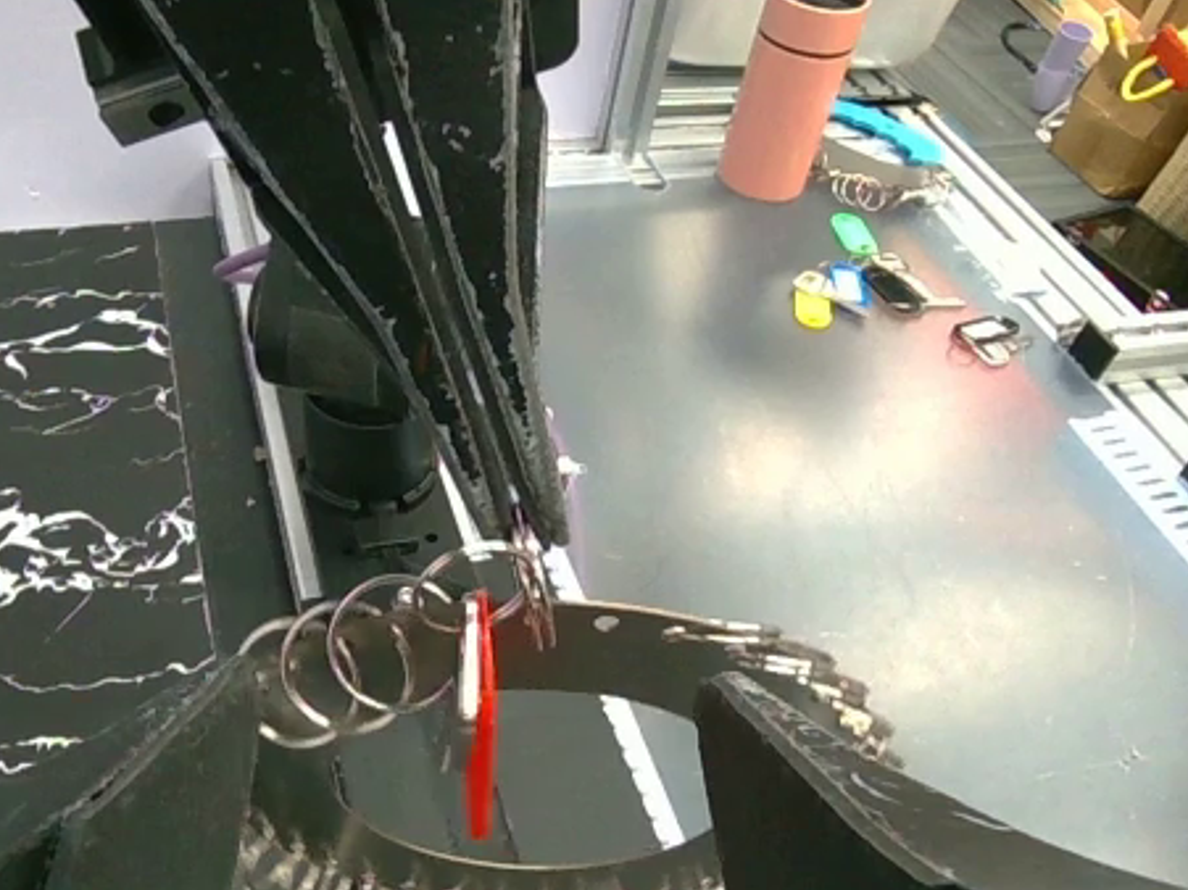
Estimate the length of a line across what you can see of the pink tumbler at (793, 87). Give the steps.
Actual span ≈ 6.1 cm
Opposite edges: (746, 70), (832, 101)
Span in pixels = √((832 − 746)² + (101 − 70)²) = 91 px
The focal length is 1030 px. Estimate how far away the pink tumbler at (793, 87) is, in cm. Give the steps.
Distance from the camera = focal length × actual span / span in pixels = 1030 × 6.1 / 91 = 69.0 cm
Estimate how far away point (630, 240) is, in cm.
68.5
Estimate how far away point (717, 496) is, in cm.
54.2
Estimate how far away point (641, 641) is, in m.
0.161
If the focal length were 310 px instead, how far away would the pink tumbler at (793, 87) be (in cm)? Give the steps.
Distance from the camera = focal length × actual span / span in pixels = 310 × 6.1 / 91 = 20.8 cm
